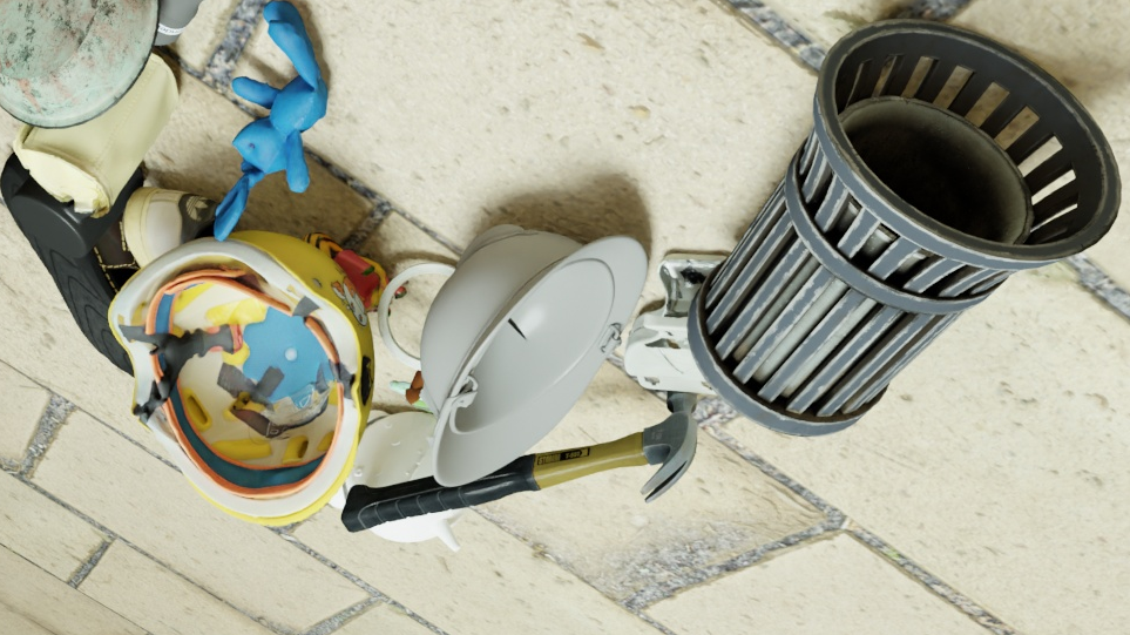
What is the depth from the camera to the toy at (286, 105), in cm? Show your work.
Edge pixels: (265, 7), (236, 225)
True span parallel to the image plane ≈ 16.6 cm
Span in the image = √((265 - 236)² + (225 - 7)²) = 220 px
Focal length ≈ 1080 px
Depth = focal length × true span / span in the image = 1080 × 16.6 / 220 = 81.5 cm
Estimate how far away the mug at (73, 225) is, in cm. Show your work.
Edge pixels: (0, 183), (143, 183)
True span parallel to the image plane ≈ 12.5 cm
Span in the image = 143 - 0 = 143 px
Depth = focal length × true span / span in the image = 1080 × 12.5 / 143 = 94.4 cm
